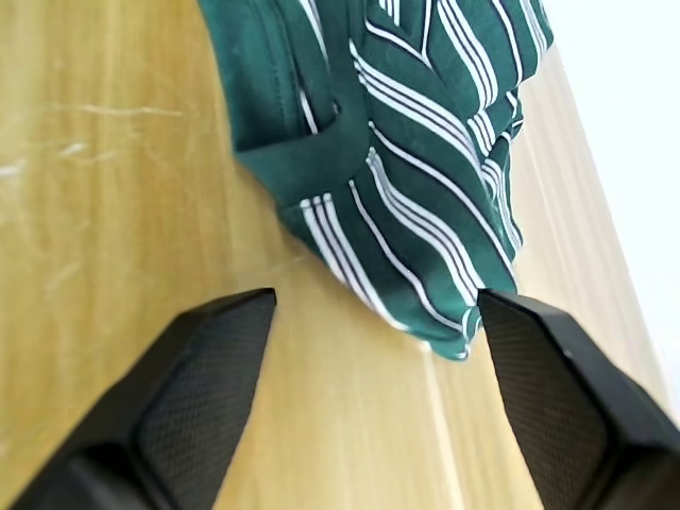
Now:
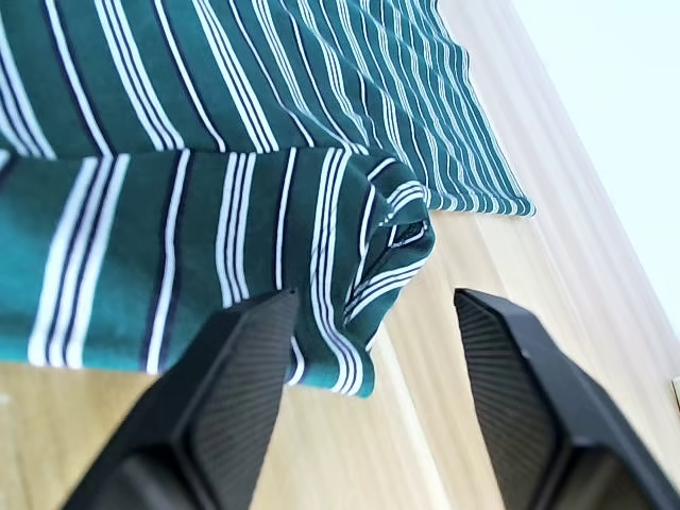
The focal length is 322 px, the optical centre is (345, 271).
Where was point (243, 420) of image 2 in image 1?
on the gripper
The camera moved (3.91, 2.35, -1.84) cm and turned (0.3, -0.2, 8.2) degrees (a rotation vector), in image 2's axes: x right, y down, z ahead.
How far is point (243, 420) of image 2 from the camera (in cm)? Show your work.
In image 1: it moves with the camera, so can't triangulate
Depth by eye ≈ 7.1 cm
